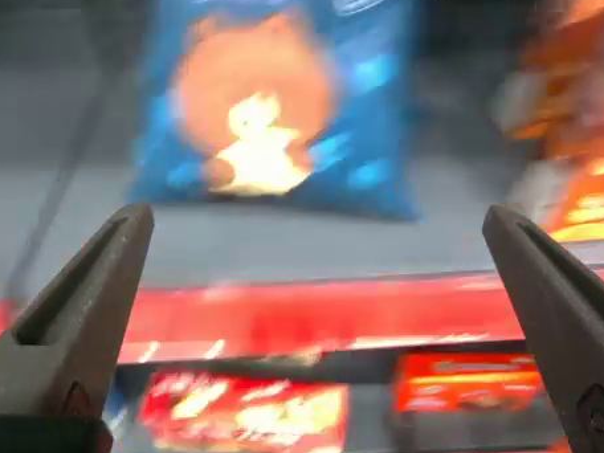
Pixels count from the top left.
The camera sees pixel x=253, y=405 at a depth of 515 mm.
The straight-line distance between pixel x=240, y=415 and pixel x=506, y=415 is 380 mm.
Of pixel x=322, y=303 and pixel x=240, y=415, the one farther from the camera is pixel x=240, y=415.
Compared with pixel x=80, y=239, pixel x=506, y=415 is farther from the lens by 333 mm.
